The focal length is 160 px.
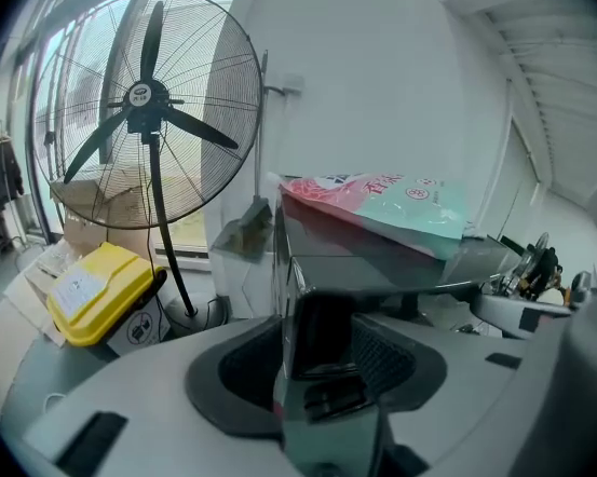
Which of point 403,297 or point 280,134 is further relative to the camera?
point 280,134

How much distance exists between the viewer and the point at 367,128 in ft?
2.184

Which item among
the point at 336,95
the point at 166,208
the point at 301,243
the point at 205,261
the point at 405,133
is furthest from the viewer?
the point at 205,261

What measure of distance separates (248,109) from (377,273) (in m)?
0.649

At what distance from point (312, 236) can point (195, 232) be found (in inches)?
57.57

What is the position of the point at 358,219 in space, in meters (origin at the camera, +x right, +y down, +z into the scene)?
(0.062, -0.020, 0.160)

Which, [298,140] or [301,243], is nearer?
[301,243]

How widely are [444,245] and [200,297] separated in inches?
46.34

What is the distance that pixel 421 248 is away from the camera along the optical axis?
12.4cm

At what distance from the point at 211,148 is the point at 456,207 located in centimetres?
67.0

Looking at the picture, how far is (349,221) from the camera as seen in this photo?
171 millimetres

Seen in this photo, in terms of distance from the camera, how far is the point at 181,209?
1.644ft

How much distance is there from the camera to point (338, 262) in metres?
0.110

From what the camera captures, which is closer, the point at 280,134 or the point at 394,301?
the point at 394,301

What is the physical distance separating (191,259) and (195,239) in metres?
0.189

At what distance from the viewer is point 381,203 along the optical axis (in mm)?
146

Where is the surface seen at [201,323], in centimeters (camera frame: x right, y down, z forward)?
(-53.0, 45.3, 76.2)

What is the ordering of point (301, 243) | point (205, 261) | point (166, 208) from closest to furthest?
point (301, 243)
point (166, 208)
point (205, 261)

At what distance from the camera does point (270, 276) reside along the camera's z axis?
749mm

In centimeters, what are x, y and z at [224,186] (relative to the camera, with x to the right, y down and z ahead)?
(-26.5, -18.5, 54.3)

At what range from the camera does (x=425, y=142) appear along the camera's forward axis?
0.716 metres

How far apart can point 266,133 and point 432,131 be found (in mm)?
951

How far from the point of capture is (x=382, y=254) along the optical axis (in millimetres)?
121
